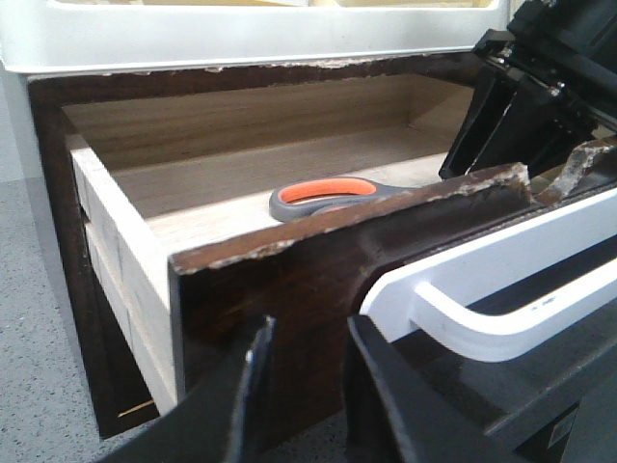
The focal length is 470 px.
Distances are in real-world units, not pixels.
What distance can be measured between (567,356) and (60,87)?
37.5 cm

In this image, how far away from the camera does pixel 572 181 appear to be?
0.204 metres

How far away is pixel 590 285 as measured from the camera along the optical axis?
6.45 inches

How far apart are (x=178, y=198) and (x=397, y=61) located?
0.540 ft

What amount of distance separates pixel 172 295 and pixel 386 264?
67 mm

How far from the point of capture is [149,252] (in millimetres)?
147

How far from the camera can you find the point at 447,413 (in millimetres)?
68

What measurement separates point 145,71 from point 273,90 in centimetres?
15.3

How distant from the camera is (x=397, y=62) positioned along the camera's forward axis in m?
0.308

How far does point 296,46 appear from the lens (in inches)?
10.67

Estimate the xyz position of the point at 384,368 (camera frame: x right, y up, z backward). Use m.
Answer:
(0.013, -0.026, -0.080)

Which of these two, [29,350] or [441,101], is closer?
[29,350]

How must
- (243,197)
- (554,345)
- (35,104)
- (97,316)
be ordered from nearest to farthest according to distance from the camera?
(35,104)
(97,316)
(243,197)
(554,345)

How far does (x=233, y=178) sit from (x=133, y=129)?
0.072 meters

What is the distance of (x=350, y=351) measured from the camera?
95mm

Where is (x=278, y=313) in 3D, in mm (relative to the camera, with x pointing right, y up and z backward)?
(-8, -27, -129)

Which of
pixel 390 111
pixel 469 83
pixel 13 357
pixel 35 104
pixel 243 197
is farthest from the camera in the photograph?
pixel 390 111

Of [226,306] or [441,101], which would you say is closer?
[226,306]

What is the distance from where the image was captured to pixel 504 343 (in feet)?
0.470

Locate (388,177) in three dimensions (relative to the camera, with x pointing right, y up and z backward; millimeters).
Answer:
(57, 25, -343)

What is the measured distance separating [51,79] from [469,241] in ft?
0.597

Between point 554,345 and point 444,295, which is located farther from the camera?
point 554,345

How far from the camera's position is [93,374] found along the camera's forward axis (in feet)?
0.864
